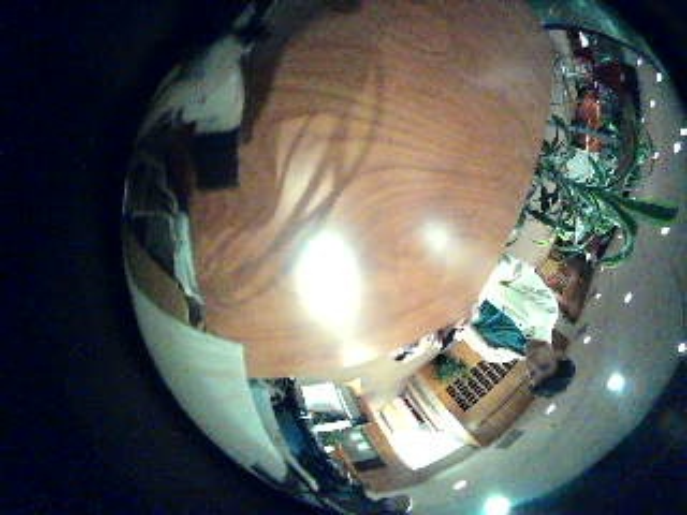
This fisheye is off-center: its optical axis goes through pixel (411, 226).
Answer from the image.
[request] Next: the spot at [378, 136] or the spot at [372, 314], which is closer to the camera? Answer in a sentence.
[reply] When the spot at [378, 136] and the spot at [372, 314] are compared by distance to the camera, the closer is the spot at [378, 136].
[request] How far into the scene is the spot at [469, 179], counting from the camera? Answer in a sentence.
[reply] The distance from the camera to the spot at [469, 179] is 13.3 cm.
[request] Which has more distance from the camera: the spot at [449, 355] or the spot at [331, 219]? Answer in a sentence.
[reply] For the spot at [331, 219] versus the spot at [449, 355], the deeper object is the spot at [449, 355].
